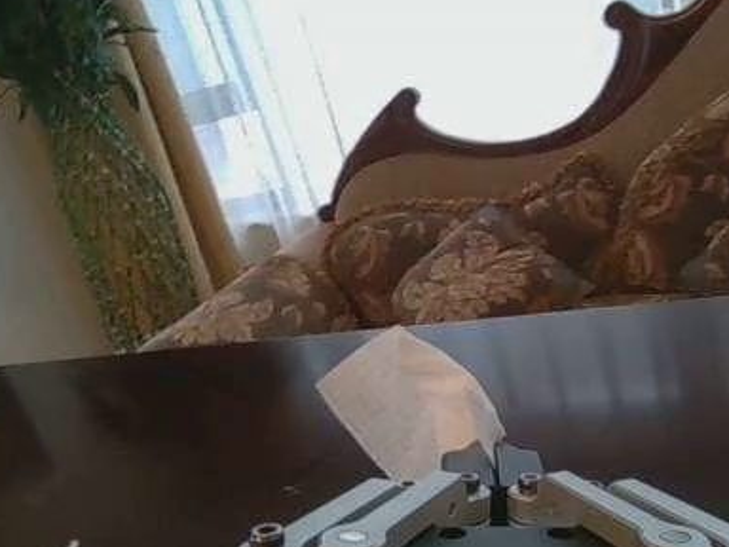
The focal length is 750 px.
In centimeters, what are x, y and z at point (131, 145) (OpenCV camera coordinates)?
(-66.8, -37.2, 226.4)

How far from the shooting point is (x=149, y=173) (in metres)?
2.298

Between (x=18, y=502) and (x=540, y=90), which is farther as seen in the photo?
(x=540, y=90)

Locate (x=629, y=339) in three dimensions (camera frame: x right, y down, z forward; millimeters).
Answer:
(191, 47, 516)

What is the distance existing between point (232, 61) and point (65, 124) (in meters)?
0.744

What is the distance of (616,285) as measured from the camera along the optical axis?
1.493 m

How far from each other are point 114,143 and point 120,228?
0.252m

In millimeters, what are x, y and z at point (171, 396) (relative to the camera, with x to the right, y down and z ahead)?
(-167, 108, 673)

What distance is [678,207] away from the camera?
1.386 meters

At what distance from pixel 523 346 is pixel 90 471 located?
0.340 m

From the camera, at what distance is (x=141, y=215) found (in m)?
2.301

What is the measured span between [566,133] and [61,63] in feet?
4.423

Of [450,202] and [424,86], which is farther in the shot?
[424,86]

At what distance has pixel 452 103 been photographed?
7.987ft

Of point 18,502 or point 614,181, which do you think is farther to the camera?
point 614,181

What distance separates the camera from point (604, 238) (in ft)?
5.054

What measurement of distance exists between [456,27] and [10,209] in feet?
5.718

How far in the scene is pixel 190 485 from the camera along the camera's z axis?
514mm

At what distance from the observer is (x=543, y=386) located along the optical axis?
492 millimetres

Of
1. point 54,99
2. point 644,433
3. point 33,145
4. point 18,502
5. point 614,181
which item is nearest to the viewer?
point 644,433

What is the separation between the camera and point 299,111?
2.681m

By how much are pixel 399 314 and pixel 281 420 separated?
1.045 metres

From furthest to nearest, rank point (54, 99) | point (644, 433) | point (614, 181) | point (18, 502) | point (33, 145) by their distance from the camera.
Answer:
1. point (33, 145)
2. point (54, 99)
3. point (614, 181)
4. point (18, 502)
5. point (644, 433)
